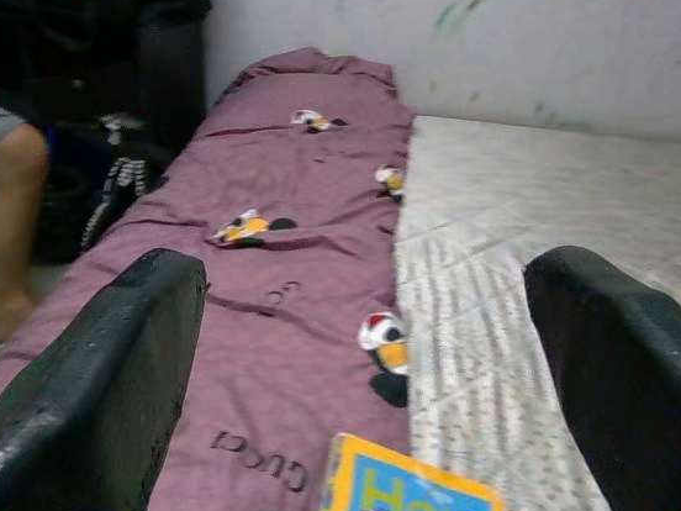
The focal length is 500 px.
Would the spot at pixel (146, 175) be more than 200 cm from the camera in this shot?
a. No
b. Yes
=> a
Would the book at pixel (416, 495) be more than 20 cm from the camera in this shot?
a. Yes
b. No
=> a
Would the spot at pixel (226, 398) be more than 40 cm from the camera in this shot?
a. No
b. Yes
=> b
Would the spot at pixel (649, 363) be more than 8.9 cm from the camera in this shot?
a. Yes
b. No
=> b
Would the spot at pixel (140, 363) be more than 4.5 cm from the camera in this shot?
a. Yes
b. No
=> a
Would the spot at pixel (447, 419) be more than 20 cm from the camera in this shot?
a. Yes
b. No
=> a
